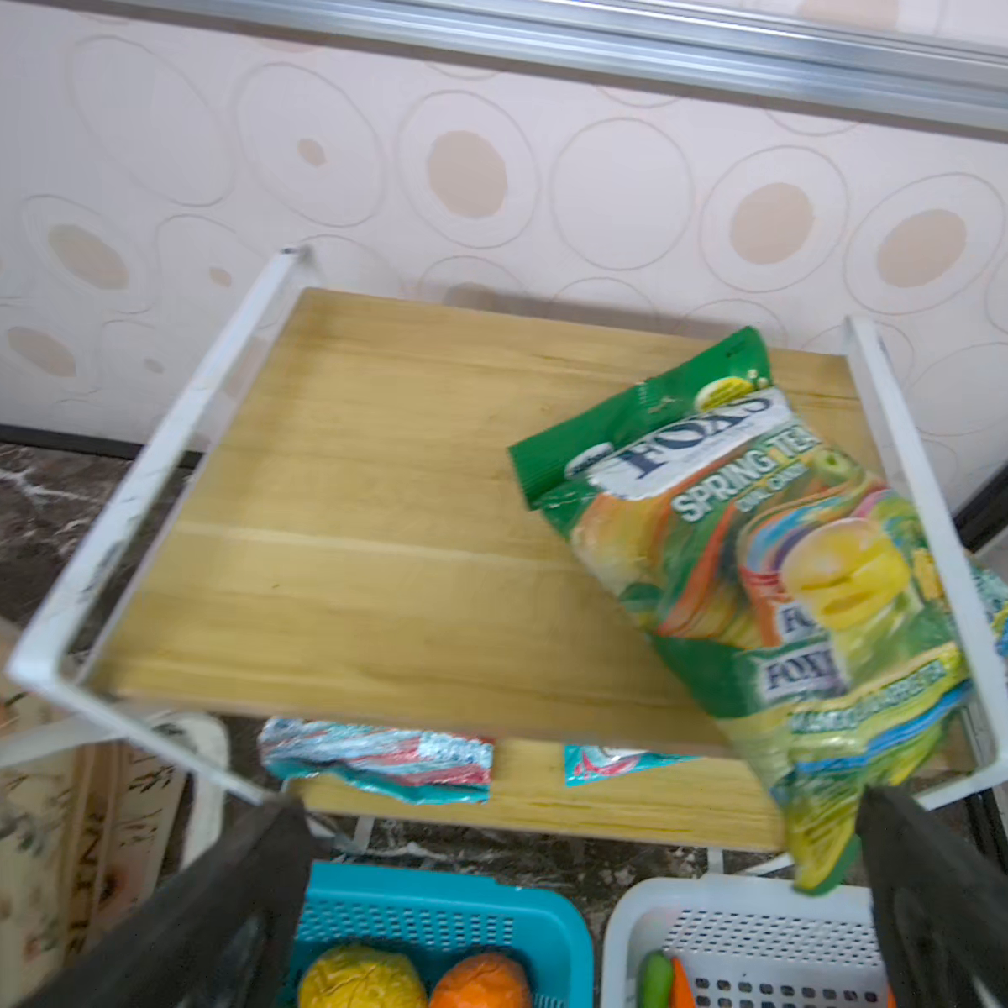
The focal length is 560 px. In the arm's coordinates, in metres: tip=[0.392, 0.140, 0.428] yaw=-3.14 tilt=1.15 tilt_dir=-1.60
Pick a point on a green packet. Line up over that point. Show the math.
Green packet: pixel (750, 543)
Where the gripper would land: (536, 940)
Error right in the picture ~ 0.058 m
Error up in the picture ~ 0.083 m
Picture right, in the arm's axes = (cos(yaw), sin(yaw)) = (cos(-3.14), sin(-3.14)) = (-1.000, -0.002)
Picture up, in the arm's axes = (-sin(yaw), cos(yaw)) = (0.002, -1.000)
Move = error right * picture right + error up * picture up = 0.058 * (-1.000, -0.002) + 0.083 * (0.002, -1.000) = (-0.058, -0.083) m
New position = tip + move = (0.392, 0.140) + (-0.058, -0.083) = (0.334, 0.057) m
Distance to move = sqrt((-0.058)**2 + (-0.083)**2) = 0.101 m
Lined up to begin with (within 0.02 m)? 0.101 >= 0.02, so no
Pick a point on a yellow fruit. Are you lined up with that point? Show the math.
Yellow fruit: pixel (364, 974)
Where the gripper would land: (536, 940)
Error right in the picture ~ -0.107 m
Error up in the picture ~ -0.015 m
Picture right, in the arm's axes = (cos(yaw), sin(yaw)) = (cos(-3.14), sin(-3.14)) = (-1.000, -0.002)
Picture up, in the arm's axes = (-sin(yaw), cos(yaw)) = (0.002, -1.000)
Move = error right * picture right + error up * picture up = -0.107 * (-1.000, -0.002) + (-0.015) * (0.002, -1.000) = (0.107, 0.015) m
New position = tip + move = (0.392, 0.140) + (0.107, 0.015) = (0.499, 0.155) m
Distance to move = sqrt(0.107**2 + 0.015**2) = 0.108 m
Lined up (within 0.02 m)? 0.108 >= 0.02, so no
